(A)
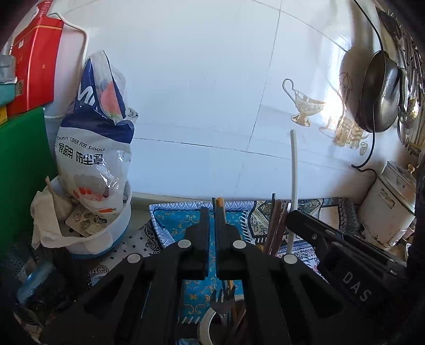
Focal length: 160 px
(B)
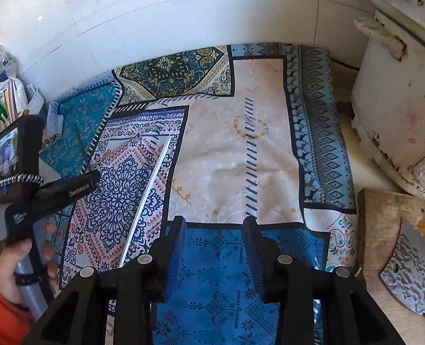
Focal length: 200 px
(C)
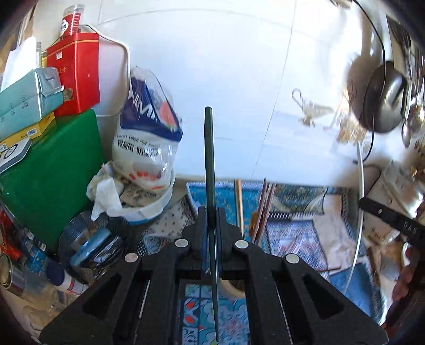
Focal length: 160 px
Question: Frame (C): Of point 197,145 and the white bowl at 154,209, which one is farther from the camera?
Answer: Point 197,145

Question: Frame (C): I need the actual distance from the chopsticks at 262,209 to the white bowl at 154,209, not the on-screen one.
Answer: 7.9 inches

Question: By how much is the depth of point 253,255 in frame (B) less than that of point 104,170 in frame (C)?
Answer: 8.8 inches

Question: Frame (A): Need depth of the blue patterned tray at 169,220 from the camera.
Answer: 13.3 inches

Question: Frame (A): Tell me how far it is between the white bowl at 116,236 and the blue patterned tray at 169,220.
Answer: 5.6 inches

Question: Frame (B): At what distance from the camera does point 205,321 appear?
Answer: 6.6 inches

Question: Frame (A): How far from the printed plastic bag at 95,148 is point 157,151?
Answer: 5.3 inches

